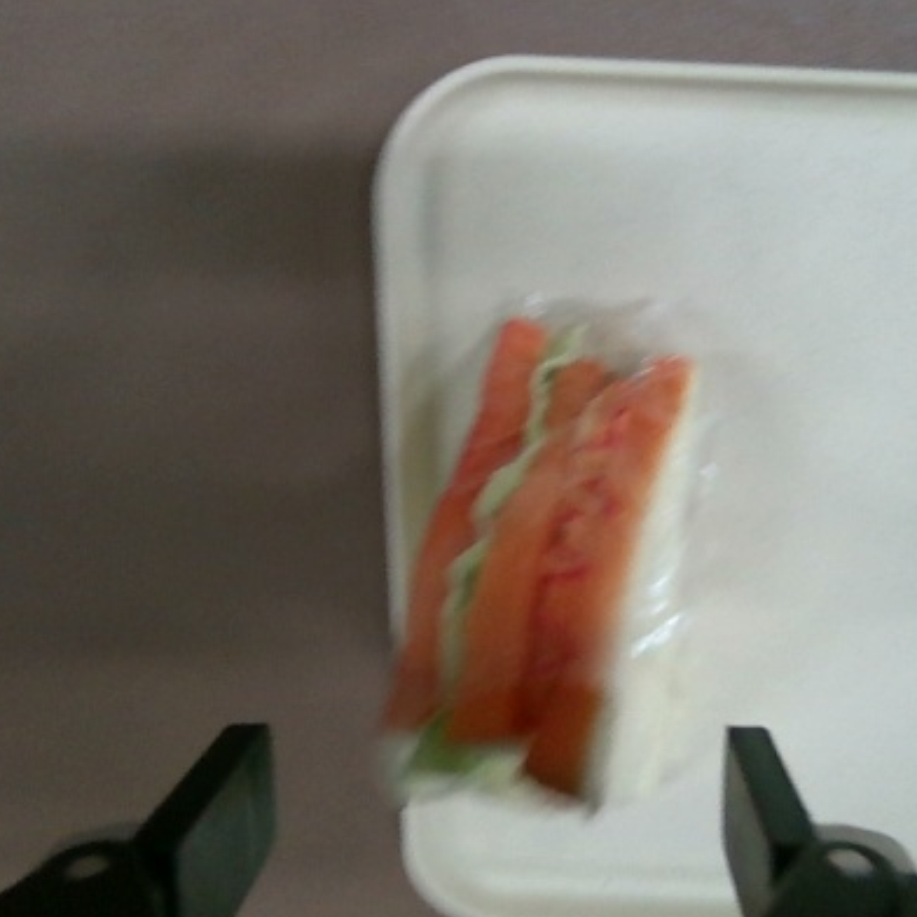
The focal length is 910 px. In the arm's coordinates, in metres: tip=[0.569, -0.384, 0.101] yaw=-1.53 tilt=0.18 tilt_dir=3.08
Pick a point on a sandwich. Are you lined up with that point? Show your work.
Sandwich: at (550, 562)
Going straight down, the gripper lands at: (505, 749)
Offset right in the image ≈ 0.008 m
Offset up in the image ≈ 0.026 m
Image right, in the arm's axes = (cos(yaw), sin(yaw)) = (cos(-1.53), sin(-1.53)) = (0.041, -0.999)
Image up, in the arm's axes = (-sin(yaw), cos(yaw)) = (0.999, 0.041)
Move = offset right · image right + offset up · image up = 0.008 · (0.041, -0.999) + 0.026 · (0.999, 0.041) = (0.026, -0.007) m
Goal = tip + move = (0.569, -0.384) + (0.026, -0.007) = (0.595, -0.391) m
Length of the move = √(0.026² + (-0.007)²) = 0.027 m
Lined up (within 0.02 m)? 0.027 ≥ 0.02, so no
